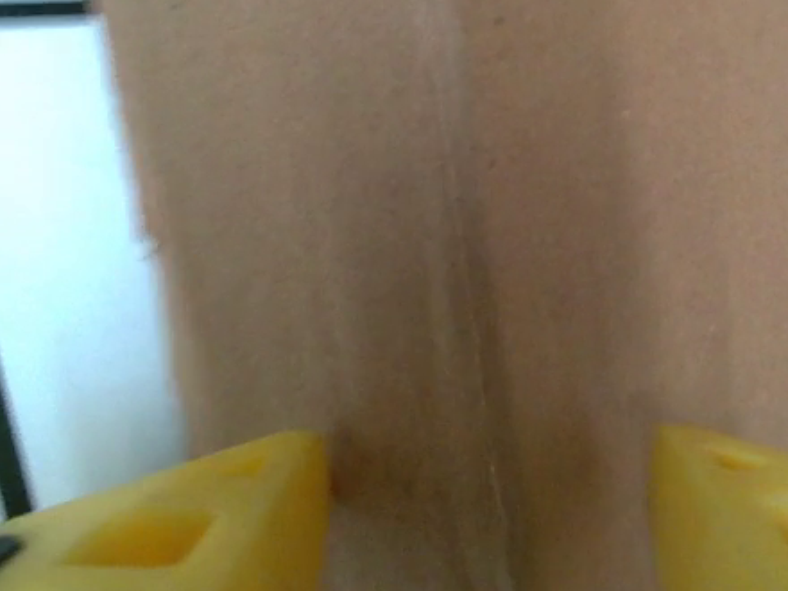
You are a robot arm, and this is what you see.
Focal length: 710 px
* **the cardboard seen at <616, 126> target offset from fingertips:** 2.0 cm to the right, 3.5 cm up, 3.2 cm forward.
